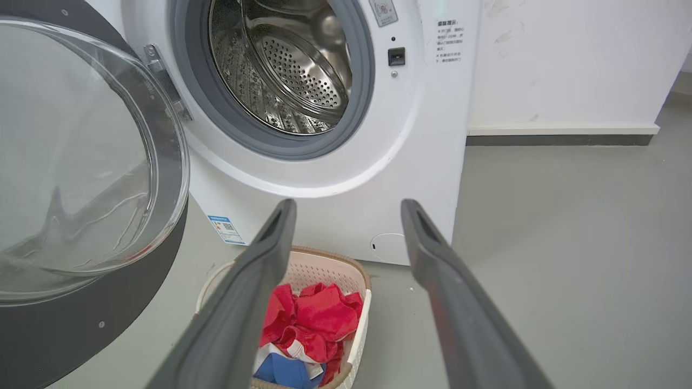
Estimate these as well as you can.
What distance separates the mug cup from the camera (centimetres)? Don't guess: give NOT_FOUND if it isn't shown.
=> NOT_FOUND
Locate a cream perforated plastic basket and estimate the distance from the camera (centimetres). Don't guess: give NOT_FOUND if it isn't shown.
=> column 324, row 270, 56.7 cm
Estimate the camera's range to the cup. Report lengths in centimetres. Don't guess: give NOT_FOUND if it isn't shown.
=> NOT_FOUND
